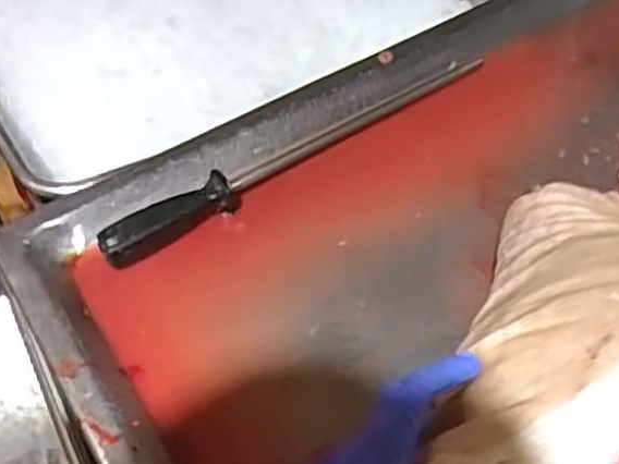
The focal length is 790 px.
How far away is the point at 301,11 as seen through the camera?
106.3 cm

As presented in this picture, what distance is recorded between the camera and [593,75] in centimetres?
76.7

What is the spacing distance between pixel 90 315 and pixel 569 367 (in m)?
0.374

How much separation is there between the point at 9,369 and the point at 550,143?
95.9 cm

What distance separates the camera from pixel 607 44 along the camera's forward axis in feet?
2.586

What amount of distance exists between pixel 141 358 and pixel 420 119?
341 millimetres

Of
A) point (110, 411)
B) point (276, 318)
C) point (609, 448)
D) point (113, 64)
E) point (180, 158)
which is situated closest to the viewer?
point (609, 448)

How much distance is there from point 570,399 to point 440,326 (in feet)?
0.646

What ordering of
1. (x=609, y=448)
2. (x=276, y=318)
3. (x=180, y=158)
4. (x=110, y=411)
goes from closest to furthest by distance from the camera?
(x=609, y=448) < (x=110, y=411) < (x=276, y=318) < (x=180, y=158)

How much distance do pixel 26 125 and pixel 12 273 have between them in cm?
40.6

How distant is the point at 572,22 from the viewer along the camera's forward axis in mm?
803

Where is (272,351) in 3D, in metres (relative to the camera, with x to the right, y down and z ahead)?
(-0.028, 0.092, 0.609)

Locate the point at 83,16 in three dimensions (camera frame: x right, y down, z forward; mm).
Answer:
(-288, -274, 1005)

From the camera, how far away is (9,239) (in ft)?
2.132

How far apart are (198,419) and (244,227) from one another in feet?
0.569

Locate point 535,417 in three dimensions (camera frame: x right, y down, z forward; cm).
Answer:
(12.5, 10.3, 43.2)

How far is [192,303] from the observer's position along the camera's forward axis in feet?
2.062

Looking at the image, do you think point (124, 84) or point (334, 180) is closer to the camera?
point (334, 180)

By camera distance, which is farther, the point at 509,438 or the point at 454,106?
the point at 454,106

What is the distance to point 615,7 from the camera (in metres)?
0.814

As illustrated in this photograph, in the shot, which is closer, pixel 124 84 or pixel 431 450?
pixel 431 450

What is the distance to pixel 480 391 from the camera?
18.13 inches

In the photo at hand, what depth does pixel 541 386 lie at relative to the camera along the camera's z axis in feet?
1.445
